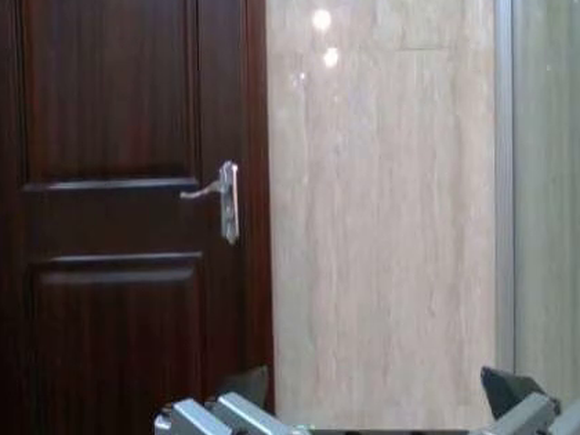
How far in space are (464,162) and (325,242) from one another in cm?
34.5

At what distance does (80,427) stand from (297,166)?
742 mm

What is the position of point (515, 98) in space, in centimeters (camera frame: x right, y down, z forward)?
(48.9, -19.4, 90.5)

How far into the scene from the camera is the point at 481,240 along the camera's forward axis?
3.153 feet

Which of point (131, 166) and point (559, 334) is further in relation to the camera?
point (131, 166)

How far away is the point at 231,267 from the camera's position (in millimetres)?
1129

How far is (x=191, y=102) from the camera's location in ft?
3.740

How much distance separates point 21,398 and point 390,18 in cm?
113.5

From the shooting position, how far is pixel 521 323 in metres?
0.872

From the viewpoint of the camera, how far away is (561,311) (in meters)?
0.704

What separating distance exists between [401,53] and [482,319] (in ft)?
1.613

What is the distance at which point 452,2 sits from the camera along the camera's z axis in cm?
96.6

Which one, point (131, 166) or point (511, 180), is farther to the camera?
point (131, 166)

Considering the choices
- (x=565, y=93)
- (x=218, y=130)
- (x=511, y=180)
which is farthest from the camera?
(x=218, y=130)

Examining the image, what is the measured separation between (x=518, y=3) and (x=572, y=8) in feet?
0.875

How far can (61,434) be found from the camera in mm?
1188

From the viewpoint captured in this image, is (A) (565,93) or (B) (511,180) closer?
(A) (565,93)

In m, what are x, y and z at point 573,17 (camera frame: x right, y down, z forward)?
(0.458, -0.244, 0.663)

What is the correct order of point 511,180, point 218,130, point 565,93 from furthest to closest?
point 218,130
point 511,180
point 565,93

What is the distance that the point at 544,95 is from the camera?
78.9 cm

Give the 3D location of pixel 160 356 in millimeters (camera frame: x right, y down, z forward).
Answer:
(-315, 261, 1156)

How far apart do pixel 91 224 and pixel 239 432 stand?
3.715ft

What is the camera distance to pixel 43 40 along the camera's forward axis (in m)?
1.186
